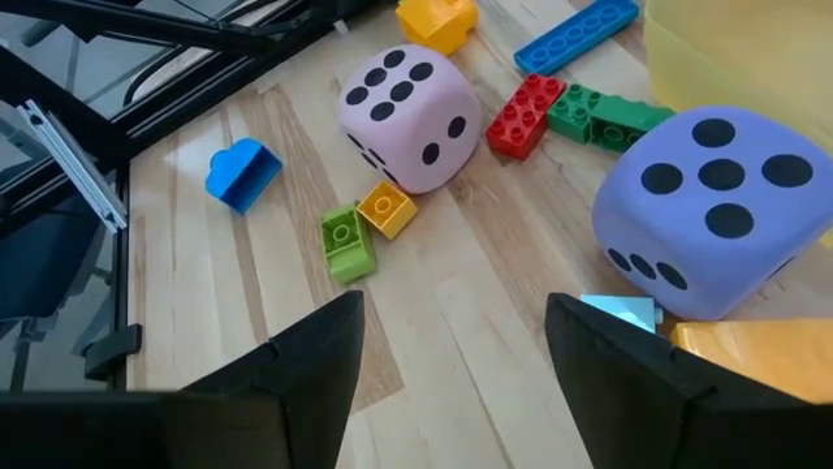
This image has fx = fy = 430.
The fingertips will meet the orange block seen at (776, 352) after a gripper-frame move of fifteen centimetres to the right, six centimetres down and six centimetres forward.
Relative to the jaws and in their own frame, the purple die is twelve centimetres to the right, zero centimetres up and eight centimetres forward.
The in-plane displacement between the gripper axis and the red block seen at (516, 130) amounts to six centimetres to the right and two centimetres up.
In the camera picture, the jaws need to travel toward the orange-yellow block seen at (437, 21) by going up.
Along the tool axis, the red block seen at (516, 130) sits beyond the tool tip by twenty-two centimetres.
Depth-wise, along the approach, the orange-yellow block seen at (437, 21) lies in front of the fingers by thirty-three centimetres.
